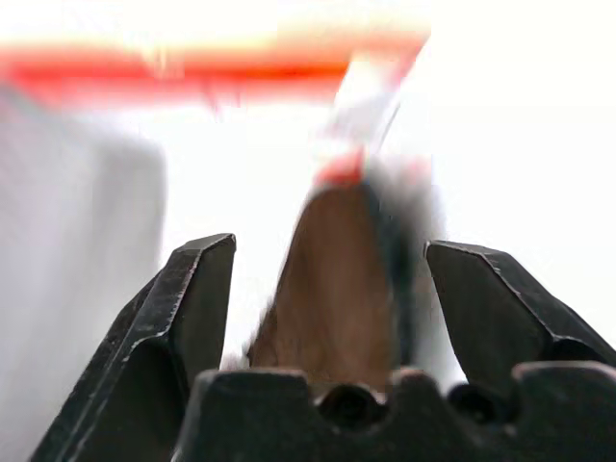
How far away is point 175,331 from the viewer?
0.06 metres

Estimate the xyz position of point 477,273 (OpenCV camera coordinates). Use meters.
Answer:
(0.036, 0.009, 0.078)

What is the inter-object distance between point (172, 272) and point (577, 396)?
66mm

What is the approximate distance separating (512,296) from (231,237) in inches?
2.55

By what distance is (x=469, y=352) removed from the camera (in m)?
0.08

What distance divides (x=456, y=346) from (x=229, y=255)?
5.8 cm

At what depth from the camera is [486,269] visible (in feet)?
0.25

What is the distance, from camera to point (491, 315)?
0.242 ft

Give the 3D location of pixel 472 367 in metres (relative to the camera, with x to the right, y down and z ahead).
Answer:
(0.036, 0.030, 0.081)

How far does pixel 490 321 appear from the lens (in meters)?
0.07

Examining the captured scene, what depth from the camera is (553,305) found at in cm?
6.5

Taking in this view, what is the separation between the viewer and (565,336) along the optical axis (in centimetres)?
6.0

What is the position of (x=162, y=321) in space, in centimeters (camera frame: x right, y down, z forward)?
(-2.3, 1.5, 6.1)

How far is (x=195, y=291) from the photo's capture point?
0.227 ft

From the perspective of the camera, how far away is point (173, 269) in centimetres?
7.1
